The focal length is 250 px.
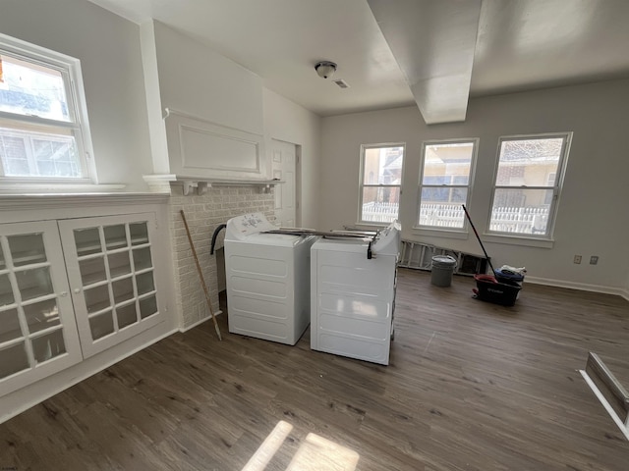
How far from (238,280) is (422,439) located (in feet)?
5.91

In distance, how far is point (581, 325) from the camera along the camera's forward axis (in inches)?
106

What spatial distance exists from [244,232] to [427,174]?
3489 mm

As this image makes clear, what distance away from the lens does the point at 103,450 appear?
4.52 ft

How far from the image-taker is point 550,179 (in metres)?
3.66

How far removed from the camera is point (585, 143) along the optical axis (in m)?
3.39

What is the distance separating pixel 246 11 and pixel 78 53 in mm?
1316

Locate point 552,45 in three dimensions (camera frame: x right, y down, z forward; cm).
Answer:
(221, -177, 234)

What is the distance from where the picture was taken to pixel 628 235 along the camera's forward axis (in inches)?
130

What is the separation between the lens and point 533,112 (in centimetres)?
358

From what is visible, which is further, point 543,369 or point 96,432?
point 543,369

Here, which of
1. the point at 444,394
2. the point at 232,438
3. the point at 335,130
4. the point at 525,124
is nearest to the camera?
the point at 232,438

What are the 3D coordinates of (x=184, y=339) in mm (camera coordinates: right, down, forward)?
(-1247, 993, 2414)

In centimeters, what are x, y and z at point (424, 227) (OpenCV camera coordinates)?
(198, -15, 455)

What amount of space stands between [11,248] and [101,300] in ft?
2.16

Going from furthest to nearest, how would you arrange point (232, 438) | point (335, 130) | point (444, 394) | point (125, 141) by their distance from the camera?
point (335, 130) → point (125, 141) → point (444, 394) → point (232, 438)

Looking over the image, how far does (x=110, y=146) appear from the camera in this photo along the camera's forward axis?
2.15 metres

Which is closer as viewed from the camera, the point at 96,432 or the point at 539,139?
the point at 96,432

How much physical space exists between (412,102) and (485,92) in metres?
1.00

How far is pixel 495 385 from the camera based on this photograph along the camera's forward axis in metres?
1.88

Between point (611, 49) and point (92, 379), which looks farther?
point (611, 49)

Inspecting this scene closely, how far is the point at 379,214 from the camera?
494cm

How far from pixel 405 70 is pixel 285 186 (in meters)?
2.53
